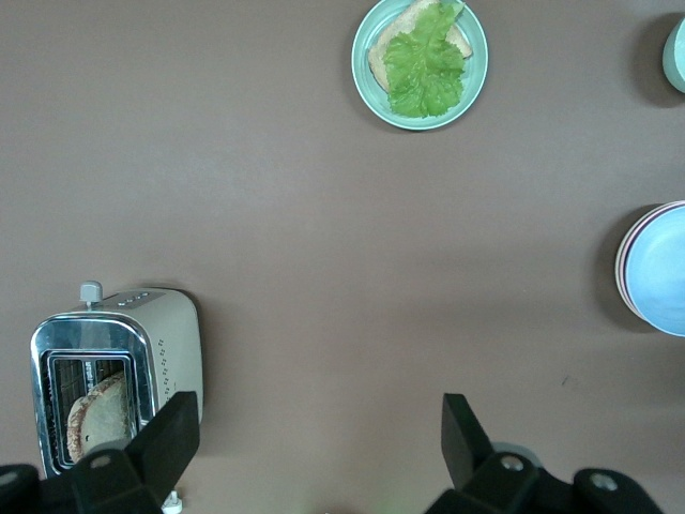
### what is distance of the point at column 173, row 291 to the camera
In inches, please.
roughly 26 inches

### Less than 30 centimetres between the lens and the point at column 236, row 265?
no

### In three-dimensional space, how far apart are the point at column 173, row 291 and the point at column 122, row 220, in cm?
roughly 14 centimetres

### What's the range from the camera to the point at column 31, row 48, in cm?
roughly 63 centimetres

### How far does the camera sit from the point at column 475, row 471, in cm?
roughly 11 centimetres

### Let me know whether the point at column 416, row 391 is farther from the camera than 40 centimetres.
yes

